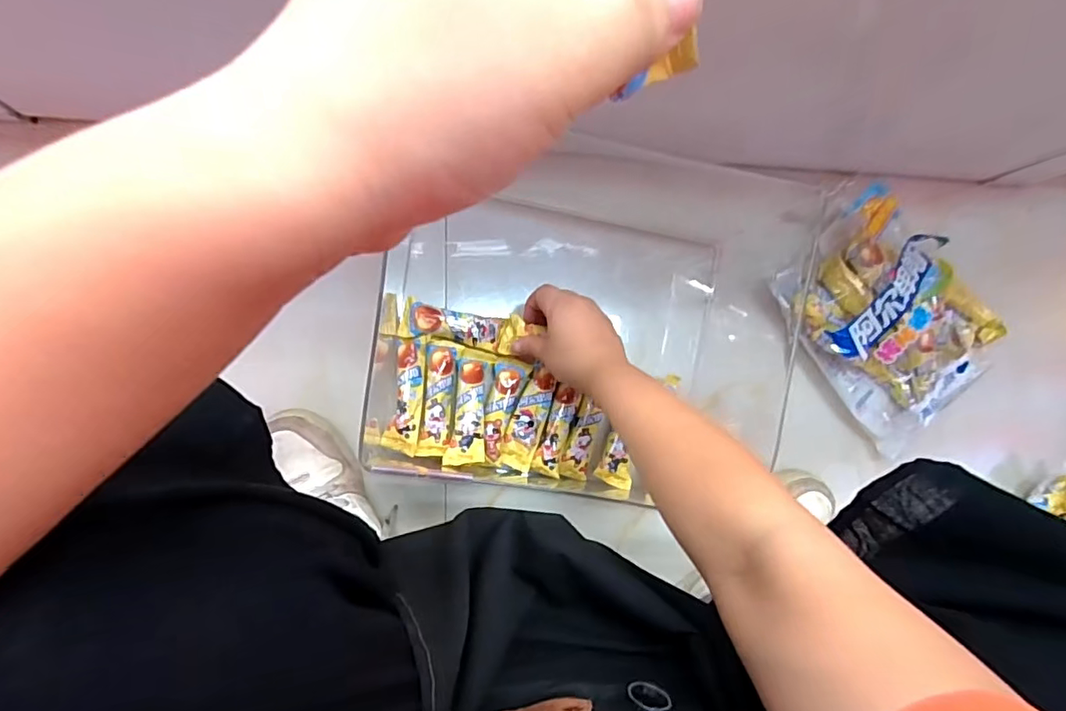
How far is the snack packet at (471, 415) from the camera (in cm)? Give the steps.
Edge pixels: (474, 350), (463, 469)
Physical span ≈ 11.3 cm
Span in pixels = √((474 - 463)² + (469 - 350)²) = 120 px
Focal length ≈ 560 px
Depth = focal length × physical span / span in pixels = 560 × 11.3 / 120 = 52.7 cm
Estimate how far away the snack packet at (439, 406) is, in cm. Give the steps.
Edge pixels: (444, 340), (431, 458)
Physical span ≈ 11.1 cm
Span in pixels = √((444 - 431)² + (458 - 340)²) = 119 px
Depth = focal length × physical span / span in pixels = 560 × 11.1 / 119 = 52.2 cm
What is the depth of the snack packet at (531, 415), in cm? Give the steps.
Edge pixels: (546, 371), (509, 473)
Physical span ≈ 10.7 cm
Span in pixels = √((546 - 509)² + (473 - 371)²) = 109 px
Depth = focal length × physical span / span in pixels = 560 × 10.7 / 109 = 55.0 cm
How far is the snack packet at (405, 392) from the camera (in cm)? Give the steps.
Edge pixels: (417, 339), (397, 451)
Physical span ≈ 10.8 cm
Span in pixels = √((417 - 397)² + (451 - 339)²) = 114 px
Depth = focal length × physical span / span in pixels = 560 × 10.8 / 114 = 53.1 cm
